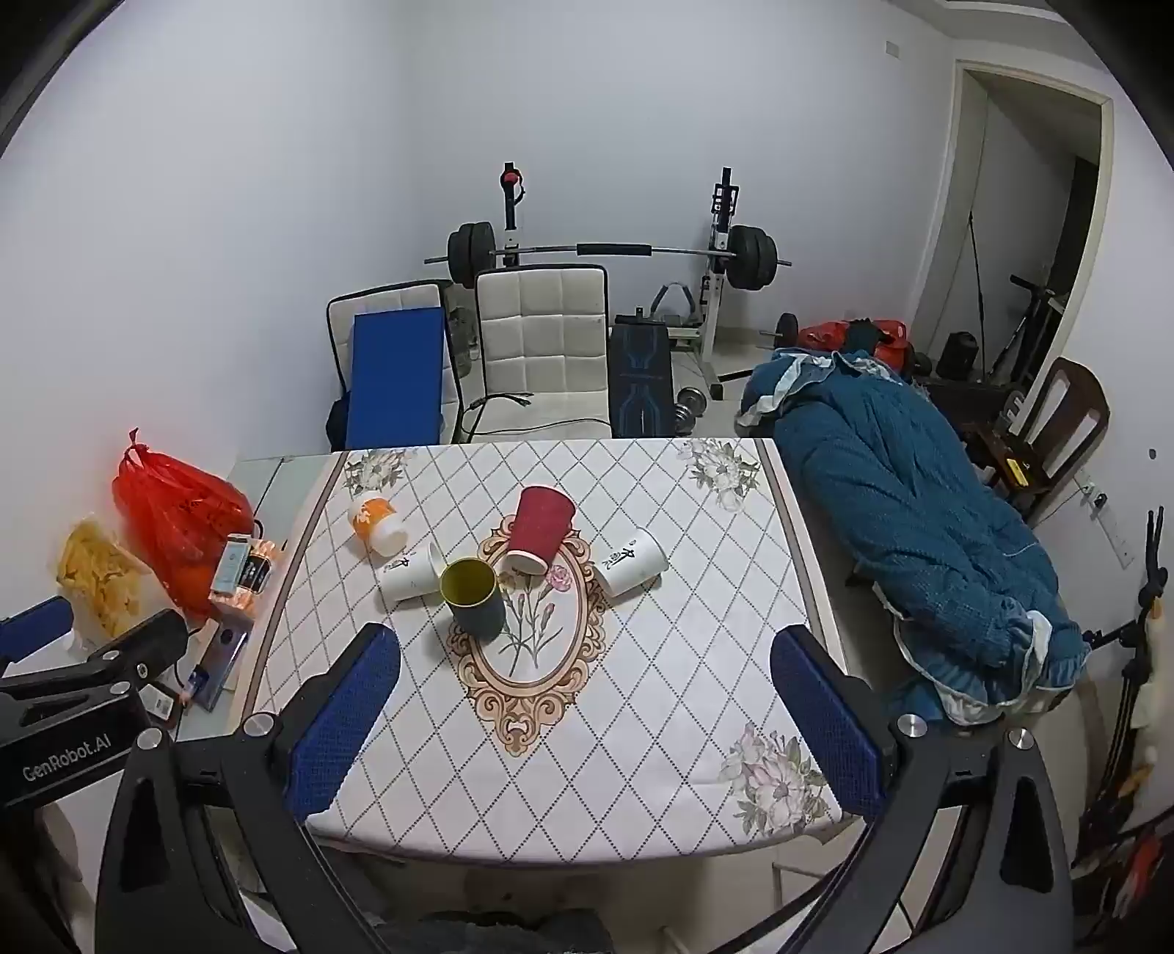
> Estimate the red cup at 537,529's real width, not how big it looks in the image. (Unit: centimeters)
7.5 cm
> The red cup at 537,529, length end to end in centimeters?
12.9 cm
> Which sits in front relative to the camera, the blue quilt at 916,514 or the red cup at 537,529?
The red cup
